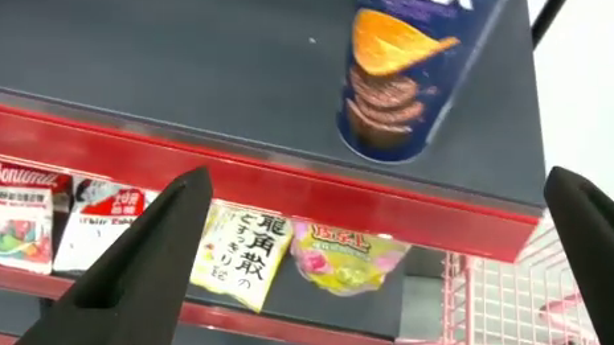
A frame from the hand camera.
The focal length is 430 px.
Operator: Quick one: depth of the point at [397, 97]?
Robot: ~22 cm
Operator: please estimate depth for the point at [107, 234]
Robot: ~65 cm
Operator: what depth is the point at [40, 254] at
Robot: ~65 cm
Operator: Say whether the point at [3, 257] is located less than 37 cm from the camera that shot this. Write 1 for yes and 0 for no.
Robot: 0
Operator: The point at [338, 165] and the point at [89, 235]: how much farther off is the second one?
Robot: ~38 cm
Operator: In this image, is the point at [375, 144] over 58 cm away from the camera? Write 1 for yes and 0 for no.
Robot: 0
